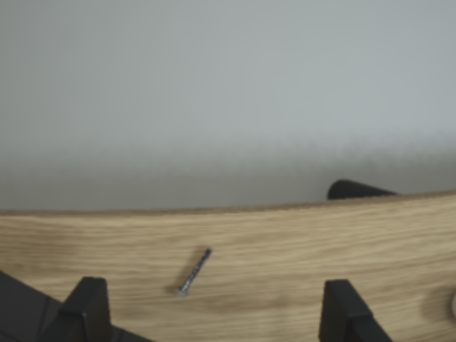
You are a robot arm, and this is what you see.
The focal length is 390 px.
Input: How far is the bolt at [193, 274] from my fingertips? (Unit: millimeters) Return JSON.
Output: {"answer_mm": 92}
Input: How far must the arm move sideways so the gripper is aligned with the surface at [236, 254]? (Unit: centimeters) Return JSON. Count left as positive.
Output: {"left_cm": -1.1}
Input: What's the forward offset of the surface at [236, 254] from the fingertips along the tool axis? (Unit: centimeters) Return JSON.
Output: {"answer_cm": 9.5}
